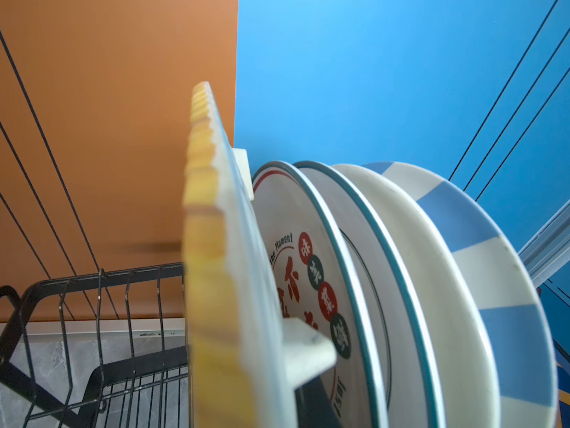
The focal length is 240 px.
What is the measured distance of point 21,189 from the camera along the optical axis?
0.963 feet

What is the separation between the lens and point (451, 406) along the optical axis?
0.301 ft

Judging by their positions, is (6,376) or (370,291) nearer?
(370,291)

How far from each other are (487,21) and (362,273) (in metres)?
0.315

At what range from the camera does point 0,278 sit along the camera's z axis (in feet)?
1.215

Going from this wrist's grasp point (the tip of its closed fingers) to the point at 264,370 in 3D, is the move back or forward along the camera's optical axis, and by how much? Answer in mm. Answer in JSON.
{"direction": "back", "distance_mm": 45}

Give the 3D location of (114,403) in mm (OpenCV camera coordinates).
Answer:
(-242, 252, 346)

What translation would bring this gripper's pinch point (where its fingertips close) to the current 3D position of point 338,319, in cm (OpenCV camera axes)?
(2.5, -0.6, 0.8)

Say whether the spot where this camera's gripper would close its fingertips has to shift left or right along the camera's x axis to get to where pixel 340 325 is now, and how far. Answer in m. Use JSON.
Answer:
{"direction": "right", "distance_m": 0.025}

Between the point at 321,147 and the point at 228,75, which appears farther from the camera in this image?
the point at 321,147

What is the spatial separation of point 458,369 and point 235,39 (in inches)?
11.09

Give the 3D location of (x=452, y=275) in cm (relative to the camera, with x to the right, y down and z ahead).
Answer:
(6.6, 2.3, 9.5)

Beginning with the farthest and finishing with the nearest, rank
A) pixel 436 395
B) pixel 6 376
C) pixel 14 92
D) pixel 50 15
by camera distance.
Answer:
pixel 14 92, pixel 50 15, pixel 6 376, pixel 436 395

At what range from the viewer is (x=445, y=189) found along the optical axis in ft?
0.444

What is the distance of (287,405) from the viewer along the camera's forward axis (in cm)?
5.1

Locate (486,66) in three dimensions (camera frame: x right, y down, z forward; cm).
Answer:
(23.5, -16.1, 27.9)

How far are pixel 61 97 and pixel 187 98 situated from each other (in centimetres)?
12.5

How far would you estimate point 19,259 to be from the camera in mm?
353

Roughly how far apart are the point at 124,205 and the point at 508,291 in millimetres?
386

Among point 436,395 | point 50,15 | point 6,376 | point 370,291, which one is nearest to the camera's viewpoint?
point 436,395

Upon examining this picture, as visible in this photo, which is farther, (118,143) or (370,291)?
(118,143)

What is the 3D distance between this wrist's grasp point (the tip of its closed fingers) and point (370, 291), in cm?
4.3

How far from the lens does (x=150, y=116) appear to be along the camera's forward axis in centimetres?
26.3

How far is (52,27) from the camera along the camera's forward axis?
0.210 metres

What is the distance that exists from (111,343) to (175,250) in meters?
0.189

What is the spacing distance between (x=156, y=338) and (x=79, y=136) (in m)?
0.323

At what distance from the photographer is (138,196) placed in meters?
0.318
